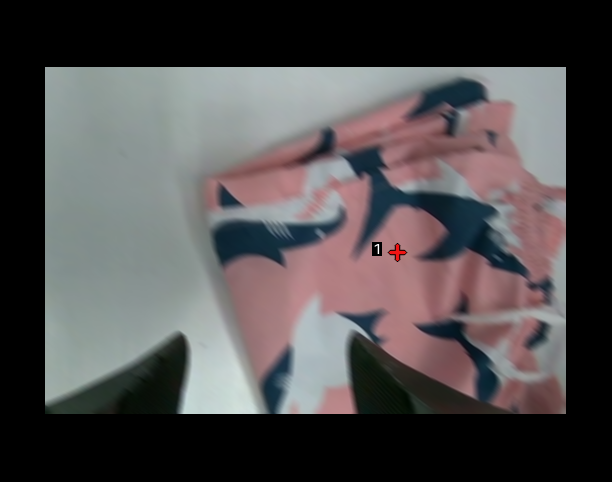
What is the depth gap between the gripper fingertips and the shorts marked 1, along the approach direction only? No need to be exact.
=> Along where the gripper points, the separation between its tips and the shorts marked 1 is 11 cm.
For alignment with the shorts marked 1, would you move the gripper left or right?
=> Relative to the gripper, the shorts marked 1 is on the right.
